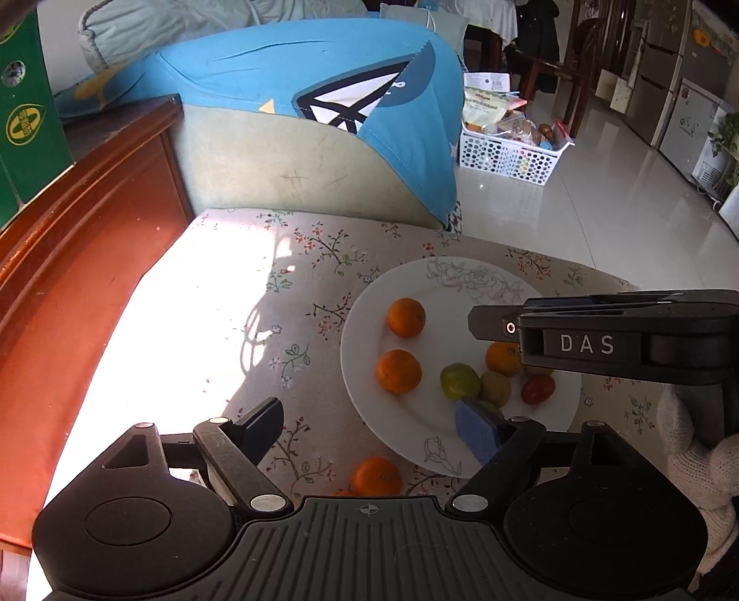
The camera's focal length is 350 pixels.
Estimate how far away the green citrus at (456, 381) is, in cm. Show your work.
Real span ≈ 2.9 cm
Edge pixels: (440, 384), (480, 378)
Apparent span = √((480 − 440)² + (384 − 378)²) = 40 px
Depth = focal length × real span / apparent span = 350 × 2.9 / 40 = 25.4 cm
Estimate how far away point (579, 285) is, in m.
0.332
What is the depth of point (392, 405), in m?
0.242
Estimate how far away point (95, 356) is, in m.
0.258
